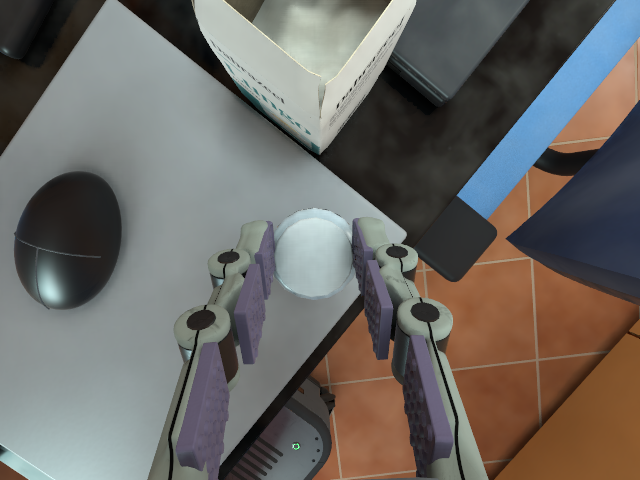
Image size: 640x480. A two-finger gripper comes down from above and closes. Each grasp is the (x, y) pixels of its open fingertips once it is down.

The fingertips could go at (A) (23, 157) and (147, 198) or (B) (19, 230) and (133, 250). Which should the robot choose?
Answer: B

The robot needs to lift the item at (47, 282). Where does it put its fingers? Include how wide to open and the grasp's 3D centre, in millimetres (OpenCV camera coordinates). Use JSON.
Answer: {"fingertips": [[11, 253], [134, 279]], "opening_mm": 88, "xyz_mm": [-177, 19, 246]}

